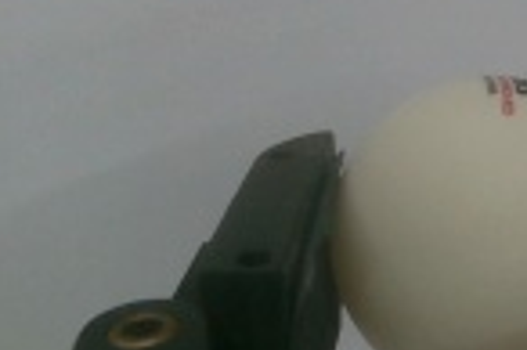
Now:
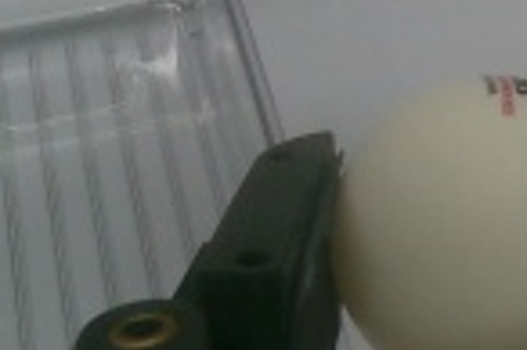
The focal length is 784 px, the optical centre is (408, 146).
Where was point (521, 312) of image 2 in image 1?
moved
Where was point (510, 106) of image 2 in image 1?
moved
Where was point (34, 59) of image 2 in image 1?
out of view
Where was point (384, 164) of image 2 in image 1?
moved
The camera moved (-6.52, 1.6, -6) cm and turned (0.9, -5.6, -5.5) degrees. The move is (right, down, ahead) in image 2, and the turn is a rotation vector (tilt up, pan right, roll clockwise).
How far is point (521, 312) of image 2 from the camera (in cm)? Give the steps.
Same point in image 1: it moved, so can't triangulate
Estimated depth ≈ 7.4 cm
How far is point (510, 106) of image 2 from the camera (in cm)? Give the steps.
Same point in image 1: it moved, so can't triangulate
Estimated depth ≈ 7.8 cm
